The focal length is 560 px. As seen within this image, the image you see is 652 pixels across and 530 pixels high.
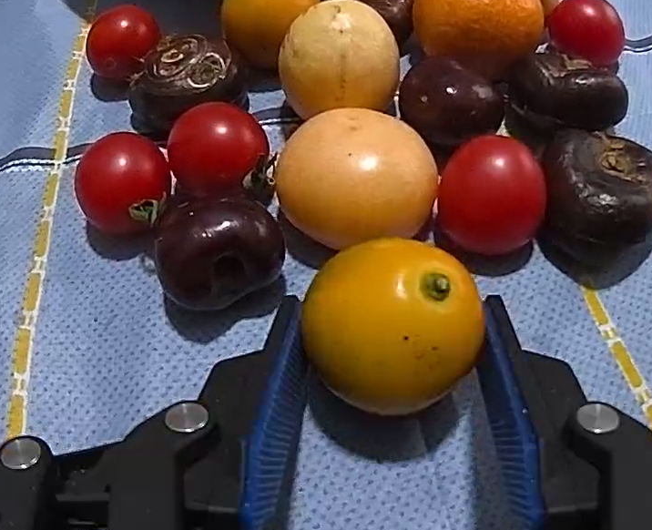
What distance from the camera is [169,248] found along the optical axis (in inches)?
5.19

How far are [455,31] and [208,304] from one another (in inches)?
4.63

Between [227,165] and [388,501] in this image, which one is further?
[227,165]

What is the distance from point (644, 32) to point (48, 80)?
0.864 ft

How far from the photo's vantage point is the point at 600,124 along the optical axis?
0.157 metres

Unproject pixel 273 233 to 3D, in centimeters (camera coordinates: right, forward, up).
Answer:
(-1.3, 13.7, 0.8)

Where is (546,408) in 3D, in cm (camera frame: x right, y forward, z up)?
(3.4, 8.3, -2.4)

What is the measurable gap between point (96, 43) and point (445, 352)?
0.549ft

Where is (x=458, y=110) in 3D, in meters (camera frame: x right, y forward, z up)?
(0.039, 0.156, 0.045)

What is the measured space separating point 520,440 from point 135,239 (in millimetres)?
123

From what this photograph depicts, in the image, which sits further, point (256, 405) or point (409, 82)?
point (409, 82)

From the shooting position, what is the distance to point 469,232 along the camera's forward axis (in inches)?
5.55

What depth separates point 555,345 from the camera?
135 mm

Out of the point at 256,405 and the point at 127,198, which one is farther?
the point at 127,198

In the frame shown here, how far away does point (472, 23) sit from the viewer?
0.547 ft

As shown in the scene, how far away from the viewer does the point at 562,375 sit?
0.090 meters

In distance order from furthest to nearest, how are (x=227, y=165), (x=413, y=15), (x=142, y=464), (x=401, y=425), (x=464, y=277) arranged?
1. (x=413, y=15)
2. (x=227, y=165)
3. (x=401, y=425)
4. (x=464, y=277)
5. (x=142, y=464)

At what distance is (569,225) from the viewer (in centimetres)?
13.9

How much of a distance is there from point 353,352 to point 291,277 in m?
0.053

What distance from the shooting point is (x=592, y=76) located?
15.6 cm

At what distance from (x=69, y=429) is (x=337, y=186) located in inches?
3.66

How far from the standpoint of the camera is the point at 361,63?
153 millimetres

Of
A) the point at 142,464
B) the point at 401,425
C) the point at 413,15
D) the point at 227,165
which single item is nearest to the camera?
the point at 142,464
